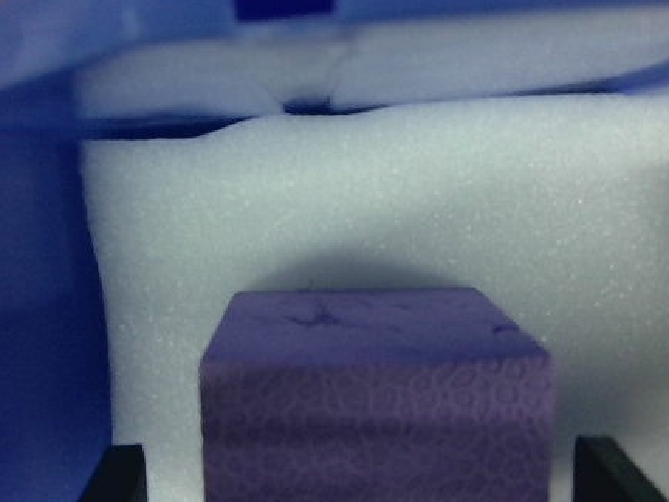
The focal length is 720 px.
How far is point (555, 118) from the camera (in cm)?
17.8
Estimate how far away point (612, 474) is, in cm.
12.5
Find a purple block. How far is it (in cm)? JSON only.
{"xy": [377, 420], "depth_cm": 12.6}
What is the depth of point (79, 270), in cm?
18.1
